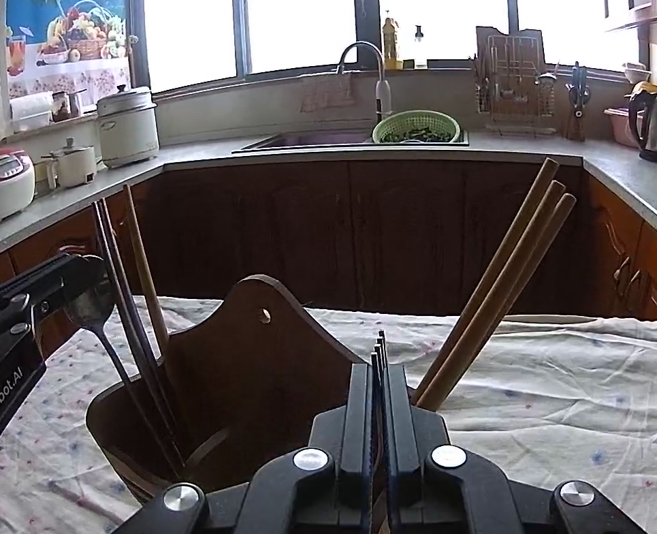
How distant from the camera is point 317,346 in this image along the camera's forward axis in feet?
0.540

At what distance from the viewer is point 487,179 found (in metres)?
1.142

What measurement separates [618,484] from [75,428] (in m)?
0.469

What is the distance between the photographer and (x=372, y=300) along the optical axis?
1.436m

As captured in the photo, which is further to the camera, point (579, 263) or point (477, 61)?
point (477, 61)

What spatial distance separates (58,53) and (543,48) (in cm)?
216.3

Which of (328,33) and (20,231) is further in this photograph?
(328,33)

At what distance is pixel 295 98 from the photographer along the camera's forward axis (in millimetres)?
1771

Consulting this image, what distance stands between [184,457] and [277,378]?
0.255ft

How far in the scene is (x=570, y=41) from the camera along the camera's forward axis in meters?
1.454

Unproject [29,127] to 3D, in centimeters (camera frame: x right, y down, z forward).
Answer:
(-125.4, -56.7, 134.0)

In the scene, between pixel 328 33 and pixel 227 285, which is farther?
pixel 328 33

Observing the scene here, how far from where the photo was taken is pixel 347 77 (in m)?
1.657

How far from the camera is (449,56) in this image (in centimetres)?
166.8

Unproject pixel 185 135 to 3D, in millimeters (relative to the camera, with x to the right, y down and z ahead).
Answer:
(-760, -680, 2040)

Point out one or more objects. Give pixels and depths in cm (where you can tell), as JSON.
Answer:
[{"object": "dark wooden utensil holder", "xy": [254, 379], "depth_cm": 18.4}, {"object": "green colander", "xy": [417, 129], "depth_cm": 148.1}, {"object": "dark fork", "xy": [378, 352]}, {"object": "metal spoon", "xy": [94, 308], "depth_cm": 18.3}, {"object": "flowered cloth", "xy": [601, 400], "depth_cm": 29.9}]

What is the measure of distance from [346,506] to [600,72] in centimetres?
199.5

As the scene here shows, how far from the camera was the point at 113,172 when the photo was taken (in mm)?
1441
